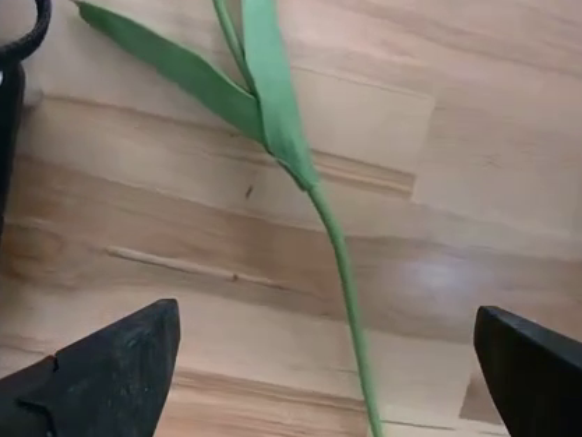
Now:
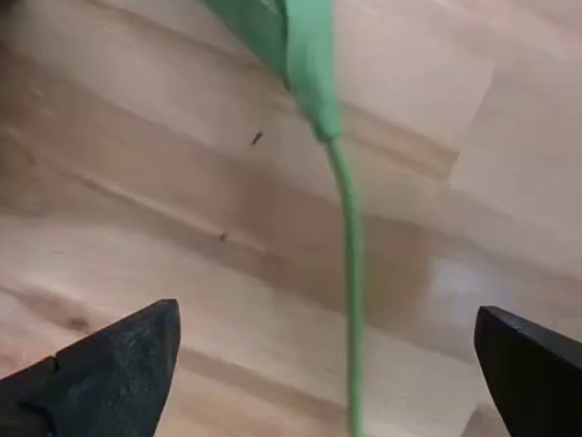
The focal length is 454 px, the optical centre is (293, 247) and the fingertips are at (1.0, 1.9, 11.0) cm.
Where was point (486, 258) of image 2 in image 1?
[454, 255]
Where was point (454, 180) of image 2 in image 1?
[416, 197]
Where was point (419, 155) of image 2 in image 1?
[383, 181]
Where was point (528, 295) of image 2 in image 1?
[494, 278]
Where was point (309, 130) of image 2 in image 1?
[291, 180]
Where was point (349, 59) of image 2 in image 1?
[311, 114]
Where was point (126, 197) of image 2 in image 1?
[148, 260]
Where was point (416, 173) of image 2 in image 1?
[384, 196]
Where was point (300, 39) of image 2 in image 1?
[273, 114]
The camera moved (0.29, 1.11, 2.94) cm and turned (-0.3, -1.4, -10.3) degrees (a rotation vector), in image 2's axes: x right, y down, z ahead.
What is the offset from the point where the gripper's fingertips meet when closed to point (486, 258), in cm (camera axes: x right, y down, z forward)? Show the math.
In image 1: (454, 255)
Lens distortion: small
Corrected for the turn = (454, 255) rotated by (0.3, 1.4, 10.3) degrees = (463, 283)
Disparity in y = 283 - 258 = 25 px
Pixels from centre = 283 - 247 = 36 px
Depth = (focal length · move down - pixels from centre · move ahead) / disparity = (454 · 1.11 - 36 · 2.94) / 25 = (503.94 - 105.84) / 25 = 398.1 / 25 = 15.9 cm
Right of the camera = (x - centre x) · depth / focal length = (486 - 293) · 15.9 / 454 = 6.8 cm
Down from the camera = (y - centre y) · depth / focal length = (258 - 247) · 15.9 / 454 = 0.4 cm
From the fingertips = (right, down, depth) - fingertips = (6.8, 0.4, 15.9) - (1.0, 1.9, 11.0) = (5.8, -1.5, 4.9) cm
Would closing now pinch that exact spot? no
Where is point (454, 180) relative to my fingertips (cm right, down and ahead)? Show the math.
In image 1: (416, 197)
Lens distortion: small
Corrected for the turn = (416, 197) rotated by (0.3, 1.4, 10.3) degrees = (435, 218)
Disparity in y = 218 - 180 = 38 px
Pixels from centre = 218 - 247 = -29 px
Depth = (focal length · move down - pixels from centre · move ahead) / disparity = (454 · 1.11 - (-29) · 2.94) / 38 = (503.94 - (-85.26)) / 38 = 589.2 / 38 = 15.5 cm
Right of the camera = (x - centre x) · depth / focal length = (454 - 293) · 15.5 / 454 = 5.5 cm
Down from the camera = (y - centre y) · depth / focal length = (180 - 247) · 15.5 / 454 = -2.3 cm
From the fingertips = (right, down, depth) - fingertips = (5.5, -2.3, 15.5) - (1.0, 1.9, 11.0) = (4.5, -4.2, 4.5) cm
Would closing now pinch that exact spot? no
